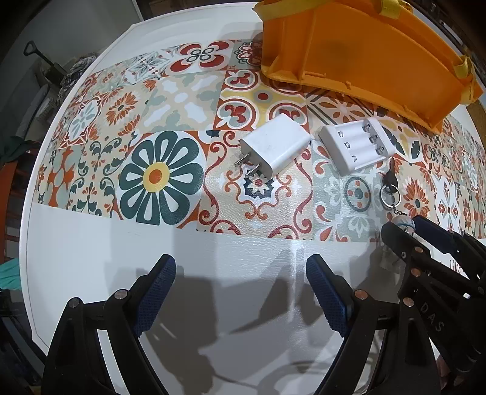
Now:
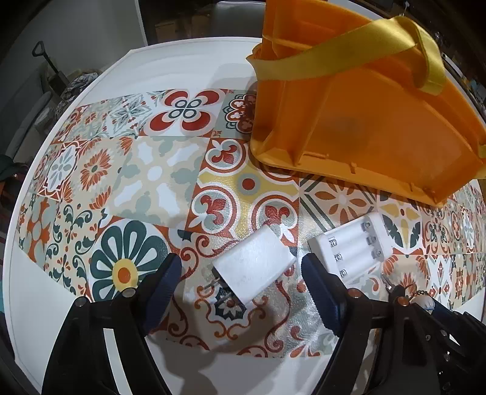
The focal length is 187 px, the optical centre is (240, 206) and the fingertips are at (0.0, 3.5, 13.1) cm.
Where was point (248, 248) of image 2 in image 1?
[270, 125]
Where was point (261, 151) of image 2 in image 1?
[271, 71]
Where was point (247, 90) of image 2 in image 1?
[252, 39]
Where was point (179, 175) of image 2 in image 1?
[204, 95]
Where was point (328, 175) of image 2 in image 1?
[327, 87]
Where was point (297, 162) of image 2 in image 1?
[301, 78]
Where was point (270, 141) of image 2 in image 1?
[277, 63]
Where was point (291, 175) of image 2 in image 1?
[297, 91]
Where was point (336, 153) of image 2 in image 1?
[332, 74]
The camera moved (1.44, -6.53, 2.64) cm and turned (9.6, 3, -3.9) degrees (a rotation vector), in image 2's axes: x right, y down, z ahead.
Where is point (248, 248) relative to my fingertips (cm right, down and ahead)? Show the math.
Match in image 1: (270, 125)
Lens distortion: too large to triangulate
Estimated depth: about 12.0 cm
Right of the camera = (x - centre x) * depth / focal length = (248 - 240) * 12.0 / 187 = 0.5 cm
Down from the camera = (y - centre y) * depth / focal length = (248 - 206) * 12.0 / 187 = 2.7 cm
From the fingertips = (right, down, depth) - fingertips = (0.5, 2.7, 12.0) - (0.0, 3.5, 13.1) = (0.5, -0.8, -1.1) cm
Between the fingers? maybe
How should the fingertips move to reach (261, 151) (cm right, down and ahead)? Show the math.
Match in image 1: (271, 71)
Lens distortion: too large to triangulate
Estimated depth: about 15.6 cm
Right of the camera = (x - centre x) * depth / focal length = (261 - 240) * 15.6 / 187 = 1.8 cm
Down from the camera = (y - centre y) * depth / focal length = (151 - 206) * 15.6 / 187 = -4.6 cm
From the fingertips = (right, down, depth) - fingertips = (1.8, -4.6, 15.6) - (0.0, 3.5, 13.1) = (1.8, -8.1, 2.5) cm
Between the fingers? no
